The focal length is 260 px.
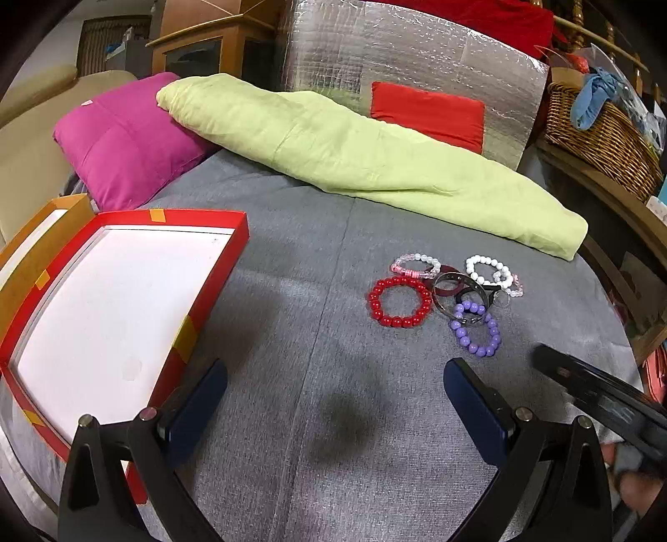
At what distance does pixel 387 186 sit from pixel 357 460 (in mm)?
357

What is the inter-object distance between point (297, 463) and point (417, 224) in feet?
1.07

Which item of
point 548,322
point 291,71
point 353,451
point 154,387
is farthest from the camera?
point 291,71

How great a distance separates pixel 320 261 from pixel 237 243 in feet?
0.28

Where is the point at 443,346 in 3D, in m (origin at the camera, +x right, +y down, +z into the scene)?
(0.095, 0.052, 0.201)

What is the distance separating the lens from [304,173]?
36.1cm

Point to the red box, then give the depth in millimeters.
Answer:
(200, 292), 164 millimeters

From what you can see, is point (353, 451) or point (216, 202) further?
point (216, 202)

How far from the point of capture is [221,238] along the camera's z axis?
249mm

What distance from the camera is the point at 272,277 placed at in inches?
9.35

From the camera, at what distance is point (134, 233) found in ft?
0.82

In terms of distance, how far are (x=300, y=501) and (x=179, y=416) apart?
99 mm

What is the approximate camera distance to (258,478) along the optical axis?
115mm

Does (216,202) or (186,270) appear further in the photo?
(216,202)

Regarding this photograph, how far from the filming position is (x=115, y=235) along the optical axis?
0.815ft

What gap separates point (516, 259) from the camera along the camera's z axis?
326 millimetres

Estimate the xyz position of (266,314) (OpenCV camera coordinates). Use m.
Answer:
(-0.055, 0.024, 0.205)

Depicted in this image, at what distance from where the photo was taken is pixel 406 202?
1.222ft
